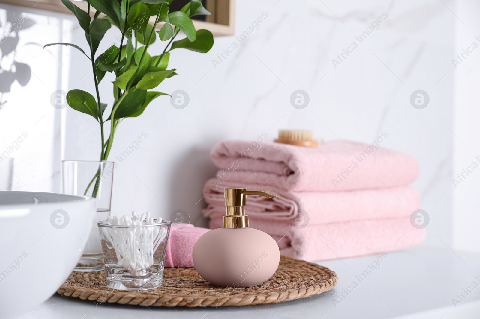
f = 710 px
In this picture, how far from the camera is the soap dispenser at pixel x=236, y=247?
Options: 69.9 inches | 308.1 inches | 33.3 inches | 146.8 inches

33.3 inches

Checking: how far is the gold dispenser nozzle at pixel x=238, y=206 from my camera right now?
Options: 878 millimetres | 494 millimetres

878 millimetres

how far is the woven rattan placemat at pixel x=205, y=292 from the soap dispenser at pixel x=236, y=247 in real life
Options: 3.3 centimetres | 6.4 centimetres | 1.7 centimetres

6.4 centimetres

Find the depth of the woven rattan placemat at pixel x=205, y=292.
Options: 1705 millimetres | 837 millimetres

837 millimetres

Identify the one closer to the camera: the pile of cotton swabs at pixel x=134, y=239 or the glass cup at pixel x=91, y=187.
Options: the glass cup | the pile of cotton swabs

the pile of cotton swabs

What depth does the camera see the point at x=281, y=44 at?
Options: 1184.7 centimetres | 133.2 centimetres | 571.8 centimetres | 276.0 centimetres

133.2 centimetres

